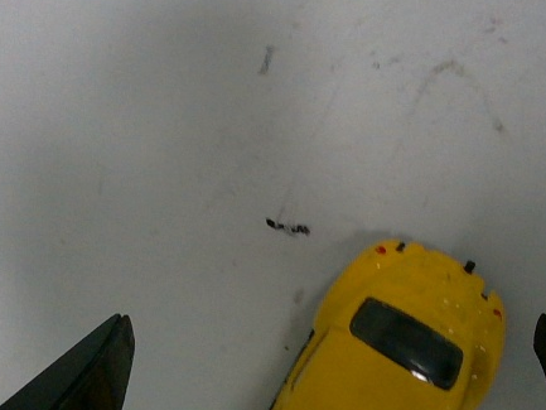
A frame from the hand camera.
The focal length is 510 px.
The camera sees the toy near (377, 396) at a depth of 4 inches.
In camera coordinates, point (203, 275) has a depth of 7 inches.
Point (102, 53) sits 7 inches from the camera.
The 3D distance between the toy near (377, 396) and point (300, 115) comes to 3 inches.
The distance between the camera and point (318, 213) comes out to 6 inches.
